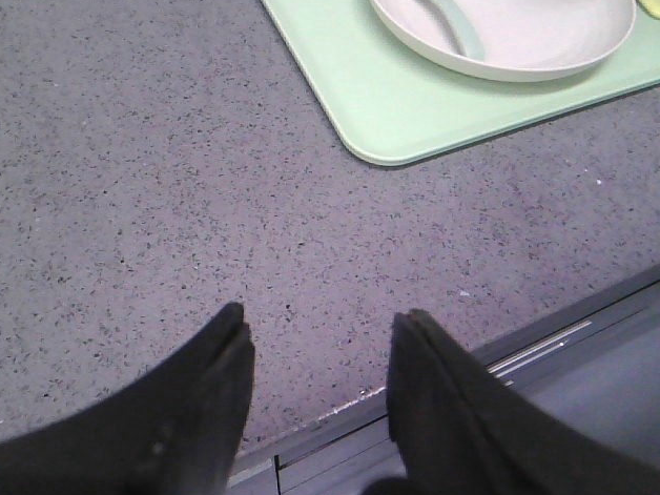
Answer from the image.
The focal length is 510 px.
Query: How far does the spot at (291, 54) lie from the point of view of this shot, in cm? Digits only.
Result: 39.7
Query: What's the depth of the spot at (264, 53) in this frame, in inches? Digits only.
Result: 15.6
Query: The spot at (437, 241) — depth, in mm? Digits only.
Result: 322
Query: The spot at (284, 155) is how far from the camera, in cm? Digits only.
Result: 34.8
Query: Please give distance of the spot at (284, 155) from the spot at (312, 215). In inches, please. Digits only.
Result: 2.1
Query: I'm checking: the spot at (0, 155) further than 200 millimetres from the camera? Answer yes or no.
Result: Yes.
